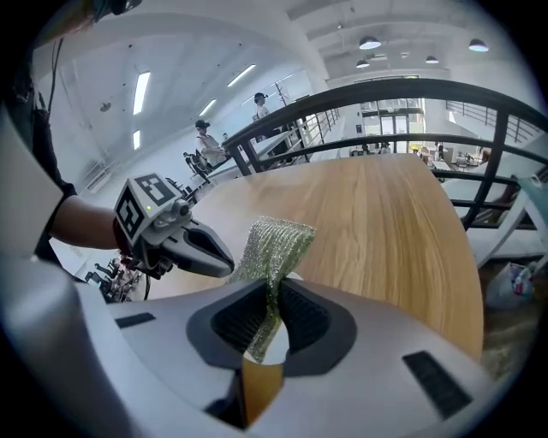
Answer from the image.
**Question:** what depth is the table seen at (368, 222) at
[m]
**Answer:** Close to 0.238m.

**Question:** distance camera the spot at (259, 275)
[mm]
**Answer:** About 112mm from the camera.

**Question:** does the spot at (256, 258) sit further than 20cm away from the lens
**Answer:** no

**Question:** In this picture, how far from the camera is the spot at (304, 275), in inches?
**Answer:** About 8.7in from the camera.

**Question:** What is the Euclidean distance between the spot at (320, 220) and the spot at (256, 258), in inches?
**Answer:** Best guess: 9.0in.

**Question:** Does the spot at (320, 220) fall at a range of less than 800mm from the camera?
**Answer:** yes

